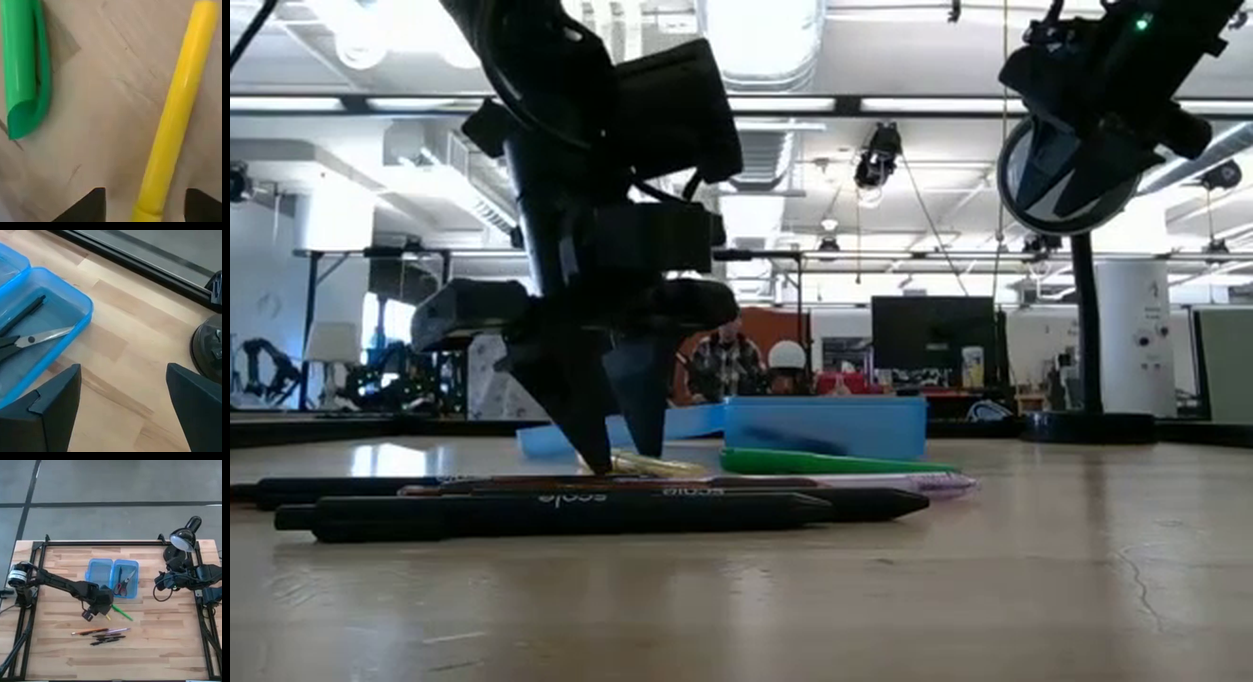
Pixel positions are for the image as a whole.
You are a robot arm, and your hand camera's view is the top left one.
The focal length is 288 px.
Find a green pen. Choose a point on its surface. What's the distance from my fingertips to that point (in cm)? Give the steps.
Where the fingertips would meet: at (146, 200), depth ≈ 11.0 cm
Green pen: at (25, 60), depth ≈ 10.6 cm
Forward = object depth − fingertip depth = 10.6 − 11.0 = -0.4 cm
Right of the fingertips ≈ -4.5 cm
Down from the fingertips ≈ -5.2 cm
Distance = √(forward² + right² + down²) = √((-0.4)² + (-4.5)² + (-5.2)²) = 6.9 cm
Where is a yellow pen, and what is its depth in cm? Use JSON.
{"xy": [166, 152], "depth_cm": 10.3}
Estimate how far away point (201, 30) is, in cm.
10.0
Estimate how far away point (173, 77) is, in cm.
10.4
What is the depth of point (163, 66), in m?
0.11
